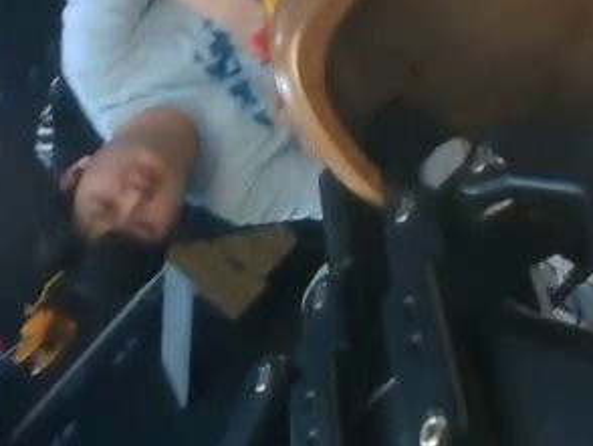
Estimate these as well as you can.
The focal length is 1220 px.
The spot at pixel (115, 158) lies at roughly 1.89 m from the camera.
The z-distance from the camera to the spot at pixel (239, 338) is 3.65 m.
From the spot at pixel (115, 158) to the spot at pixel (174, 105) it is 0.14 m.
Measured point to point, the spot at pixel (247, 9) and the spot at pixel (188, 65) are 0.28 m apart.
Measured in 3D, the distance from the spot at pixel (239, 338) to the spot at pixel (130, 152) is 1.82 m.
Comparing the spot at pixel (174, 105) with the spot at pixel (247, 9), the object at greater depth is the spot at pixel (174, 105).
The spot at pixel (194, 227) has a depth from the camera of 2.17 m.
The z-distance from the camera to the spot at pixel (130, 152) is 1.89 m.
